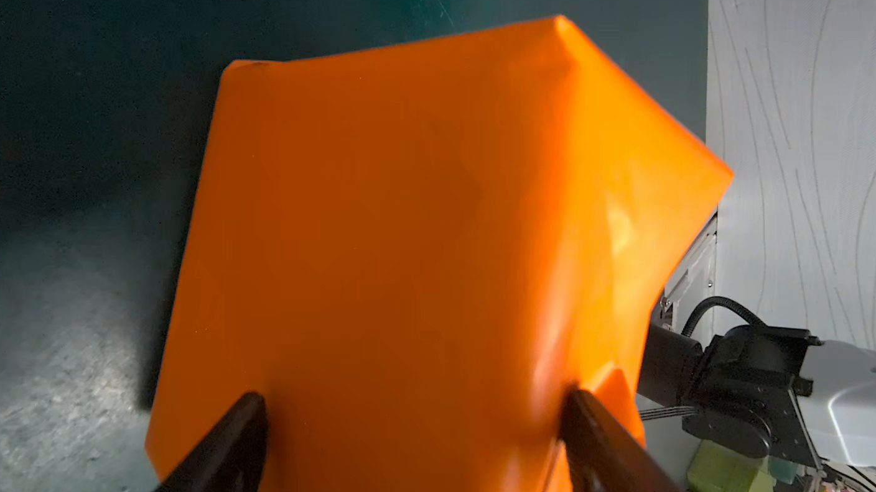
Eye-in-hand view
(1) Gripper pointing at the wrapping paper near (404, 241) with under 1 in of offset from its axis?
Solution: no
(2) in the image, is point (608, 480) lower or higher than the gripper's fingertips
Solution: Point (608, 480) is lower in the image.
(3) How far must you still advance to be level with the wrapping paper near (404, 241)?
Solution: It's 0.008 m.
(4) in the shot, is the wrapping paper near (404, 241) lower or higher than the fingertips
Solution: In the shot, the wrapping paper near (404, 241) appears higher than the fingertips.
